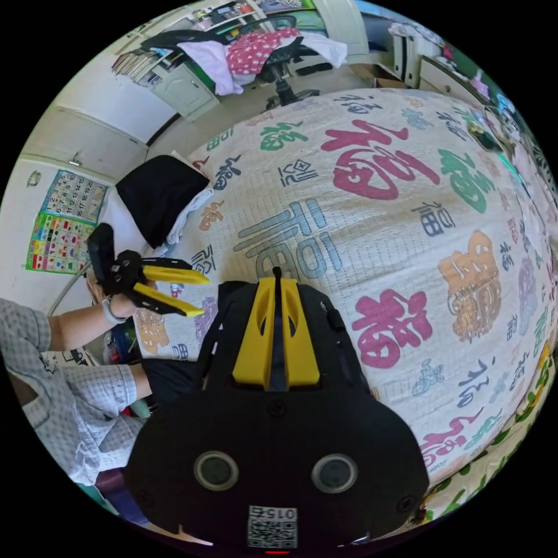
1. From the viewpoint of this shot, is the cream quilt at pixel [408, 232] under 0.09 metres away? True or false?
false
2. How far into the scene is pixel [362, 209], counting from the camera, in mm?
Close to 201 millimetres.
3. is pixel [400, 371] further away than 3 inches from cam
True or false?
true
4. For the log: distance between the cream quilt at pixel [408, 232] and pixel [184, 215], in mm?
My estimate is 395 millimetres.
